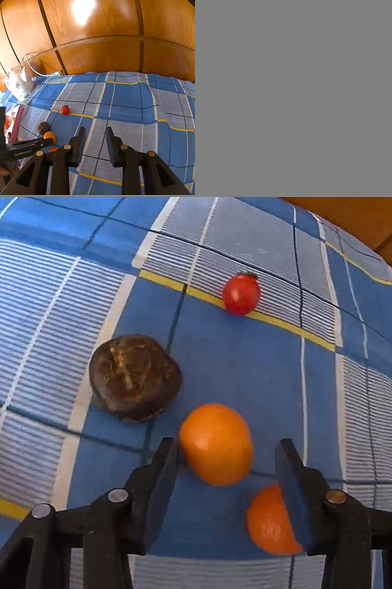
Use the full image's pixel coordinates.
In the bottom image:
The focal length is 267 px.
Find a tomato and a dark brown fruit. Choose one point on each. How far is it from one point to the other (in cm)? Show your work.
Tomato: at (241, 294), depth ~ 16.7 cm
Dark brown fruit: at (135, 376), depth ~ 11.5 cm
Offset across the image ~ 7.4 cm
Depth offset = 16.7 - 11.5 = 5.2 cm
Total distance = sqrt(offset across the image**2 + depth offset**2) = sqrt(7.4**2 + 5.2**2) = 9.0 cm
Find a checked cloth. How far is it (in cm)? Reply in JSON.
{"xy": [12, 315], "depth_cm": 11.5}
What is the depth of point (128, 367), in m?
0.115
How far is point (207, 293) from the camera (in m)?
0.180
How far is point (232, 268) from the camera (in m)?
0.199
